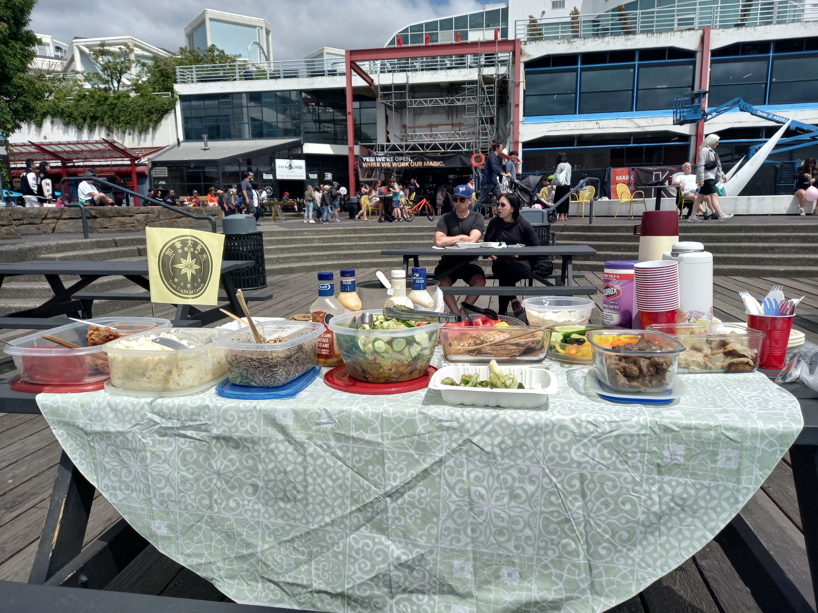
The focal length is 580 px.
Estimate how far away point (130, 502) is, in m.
1.161
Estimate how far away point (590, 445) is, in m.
0.988
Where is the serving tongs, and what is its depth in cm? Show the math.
Pixel: (422, 316)
Edge pixels: (384, 311), (462, 320)
Size in the image = √((462 − 384)² + (320 − 311)²) = 79 px
Physical size ≈ 16.8 cm
Distance = focal length × physical size ÷ size in the image = 580 × 16.8 ÷ 79 = 123.3 cm
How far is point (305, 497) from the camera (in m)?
1.095
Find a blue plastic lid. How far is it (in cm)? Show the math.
Pixel: (267, 392)
Edge pixels: (218, 395), (317, 375)
Size in the image = √((317 − 218)² + (395 − 375)²) = 101 px
Physical size ≈ 19.3 cm
Distance = focal length × physical size ÷ size in the image = 580 × 19.3 ÷ 101 = 110.8 cm
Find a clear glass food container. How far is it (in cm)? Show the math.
Pixel: (167, 360)
Edge pixels: (110, 364), (224, 356)
Size in the image = √((224 − 110)² + (364 − 356)²) = 114 px
Physical size ≈ 22.2 cm
Distance = focal length × physical size ÷ size in the image = 580 × 22.2 ÷ 114 = 112.9 cm
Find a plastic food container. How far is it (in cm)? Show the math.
Pixel: (497, 396)
Edge pixels: (429, 385), (556, 390)
Size in the image = √((556 − 429)² + (390 − 385)²) = 127 px
Physical size ≈ 22.6 cm
Distance = focal length × physical size ÷ size in the image = 580 × 22.6 ÷ 127 = 103.2 cm
